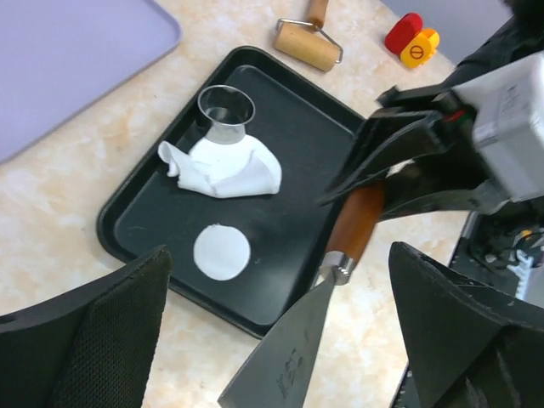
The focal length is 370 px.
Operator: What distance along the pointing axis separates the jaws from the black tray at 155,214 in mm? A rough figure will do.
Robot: 176 mm.
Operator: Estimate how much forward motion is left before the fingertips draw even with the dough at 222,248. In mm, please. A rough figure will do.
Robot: 153 mm.
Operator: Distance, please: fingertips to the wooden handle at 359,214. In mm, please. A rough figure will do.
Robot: 112 mm.
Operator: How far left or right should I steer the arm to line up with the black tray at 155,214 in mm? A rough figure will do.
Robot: 144 mm left.
